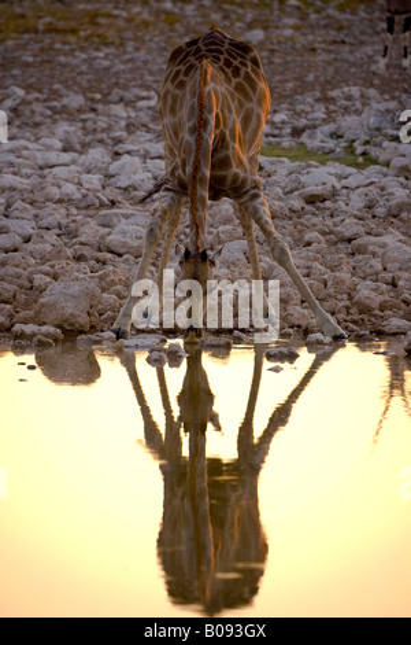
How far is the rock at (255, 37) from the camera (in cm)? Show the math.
Endpoints: (247, 40), (263, 30)
Physical size ~ 33.4 cm
Size in pixels = sqrt((263 - 247)**2 + (40 - 30)**2) = 19 px
Focal length ~ 1180 px
Distance from the camera = focal length * physical size / size in pixels = 1180 * 33.4 / 19 = 2074.3 cm
